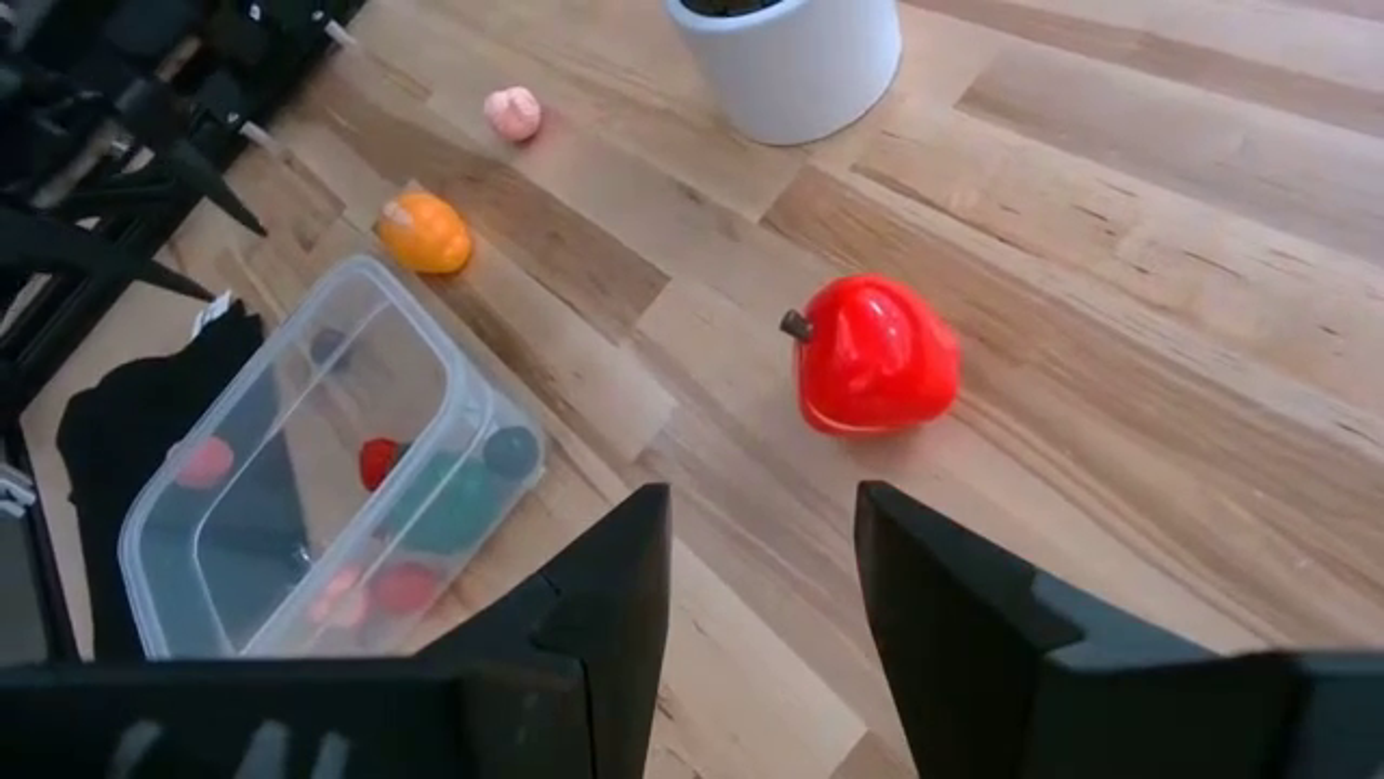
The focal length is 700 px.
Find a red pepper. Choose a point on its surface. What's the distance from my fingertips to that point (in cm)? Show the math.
Where the fingertips would meet: pixel (772, 512), depth: about 10.9 cm
Red pepper: pixel (874, 355), depth: about 23.4 cm
Forward = object depth - fingertip depth = 23.4 - 10.9 = 12.5 cm
Right of the fingertips: about 4.6 cm
Down from the fingertips: about -3.1 cm
Straight-line distance = sqrt(forward^2 + right^2 + down^2) = sqrt(12.5^2 + 4.6^2 + (-3.1)^2) = 13.7 cm
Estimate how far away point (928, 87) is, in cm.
32.4
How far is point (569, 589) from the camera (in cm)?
7.1
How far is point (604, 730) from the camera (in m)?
0.065
